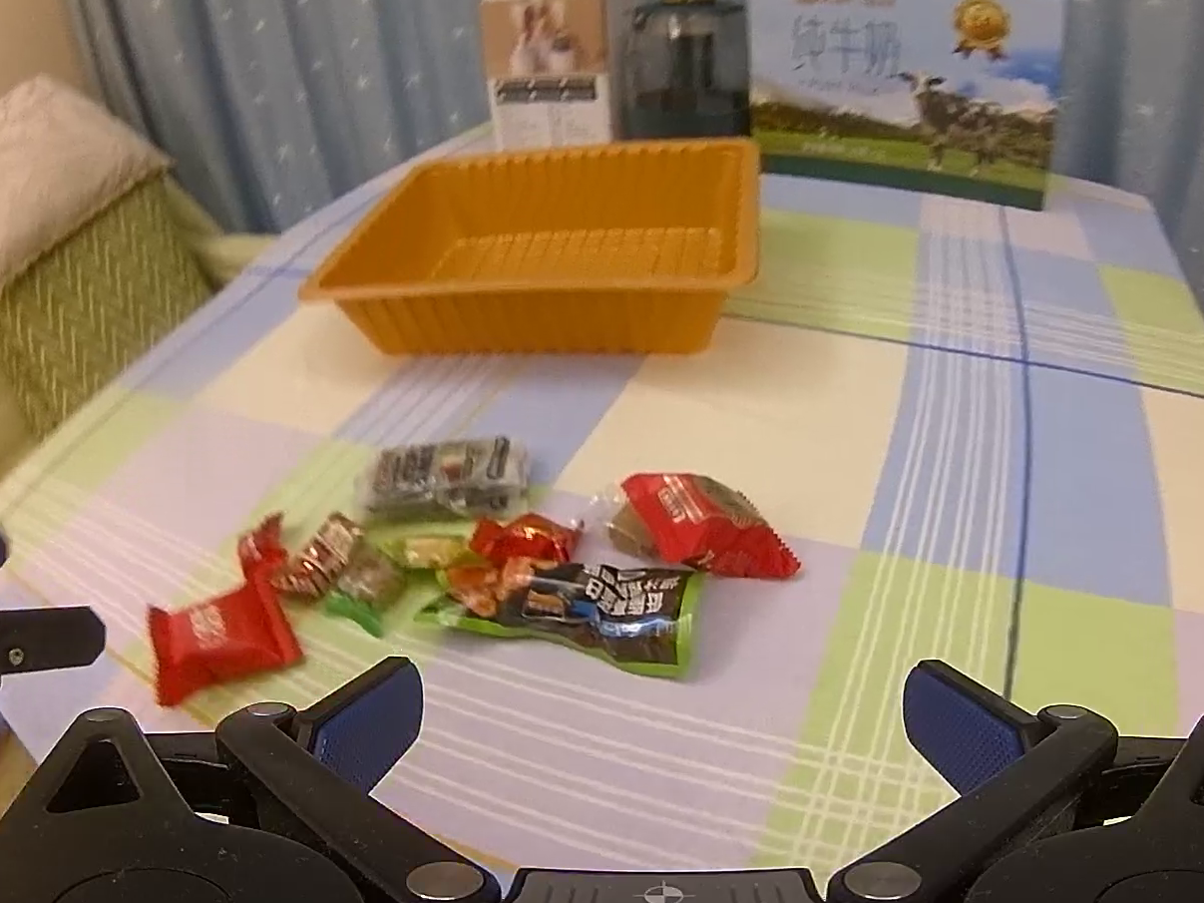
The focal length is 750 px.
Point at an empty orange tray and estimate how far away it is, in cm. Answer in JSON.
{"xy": [545, 245], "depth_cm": 55.0}
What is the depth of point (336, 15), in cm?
87.6
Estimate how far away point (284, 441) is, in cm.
40.4
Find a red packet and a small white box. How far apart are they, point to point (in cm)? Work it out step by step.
Red packet: at (704, 525), depth ≈ 28.0 cm
Small white box: at (555, 61), depth ≈ 64.3 cm
Offset across the image ≈ 44.9 cm
Depth offset = 64.3 - 28.0 = 36.3 cm
Straight-line distance = sqrt(offset across the image^2 + depth offset^2) = sqrt(44.9^2 + 36.3^2) = 57.7 cm
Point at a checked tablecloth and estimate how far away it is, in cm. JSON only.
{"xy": [1013, 435], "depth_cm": 36.5}
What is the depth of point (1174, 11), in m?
0.52
